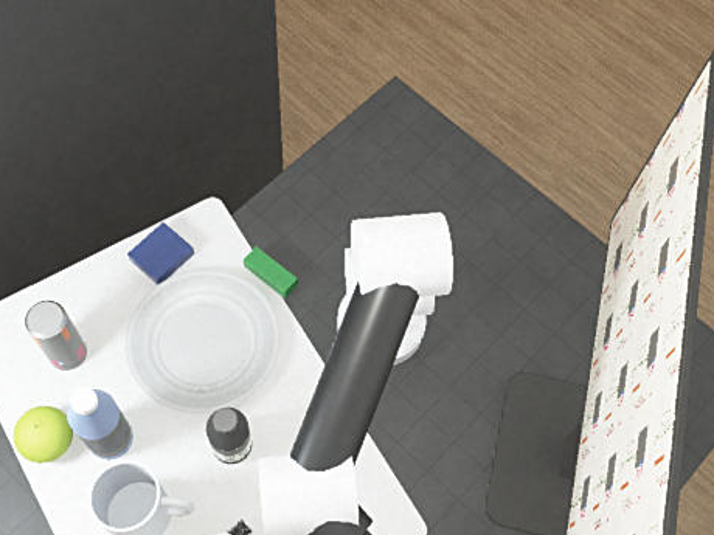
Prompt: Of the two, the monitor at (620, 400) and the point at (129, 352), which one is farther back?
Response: point at (129, 352)

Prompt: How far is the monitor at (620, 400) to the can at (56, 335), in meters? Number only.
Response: 0.70

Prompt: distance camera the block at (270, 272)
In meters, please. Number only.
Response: 1.39

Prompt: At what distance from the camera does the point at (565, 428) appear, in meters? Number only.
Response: 1.33

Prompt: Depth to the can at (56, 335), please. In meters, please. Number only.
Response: 1.23

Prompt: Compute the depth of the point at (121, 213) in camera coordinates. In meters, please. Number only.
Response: 1.83

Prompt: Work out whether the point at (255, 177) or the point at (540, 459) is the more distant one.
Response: point at (255, 177)

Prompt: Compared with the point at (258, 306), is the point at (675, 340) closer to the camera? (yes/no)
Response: yes

